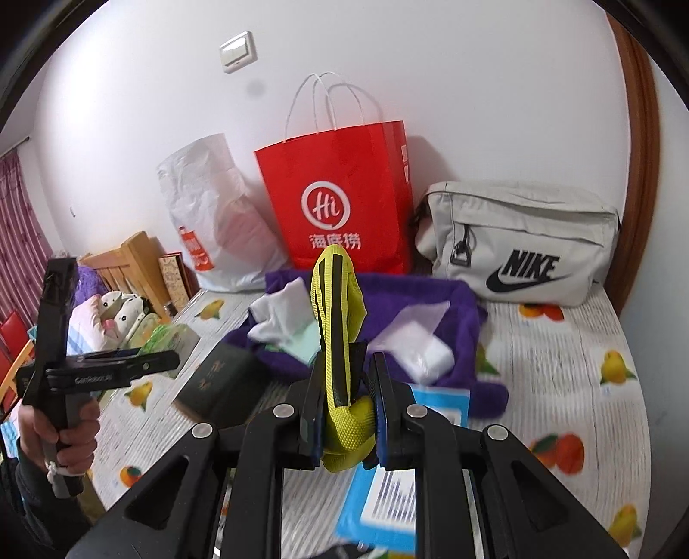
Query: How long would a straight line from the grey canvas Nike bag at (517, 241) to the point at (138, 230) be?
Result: around 1261 millimeters
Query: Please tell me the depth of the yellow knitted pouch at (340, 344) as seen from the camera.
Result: around 97 millimeters
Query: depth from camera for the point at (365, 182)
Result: around 362 millimeters
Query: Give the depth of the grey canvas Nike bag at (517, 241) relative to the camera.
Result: around 318 millimeters
